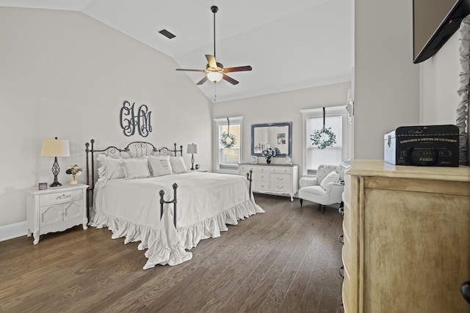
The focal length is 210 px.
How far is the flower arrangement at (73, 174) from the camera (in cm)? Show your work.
Edge pixels: (74, 164), (74, 184)
Actual size ≈ 33.7 cm
Size in pixels = 184 − 164 = 20 px
Depth = focal length × actual size / size in pixels = 210 × 33.7 / 20 = 353.9 cm
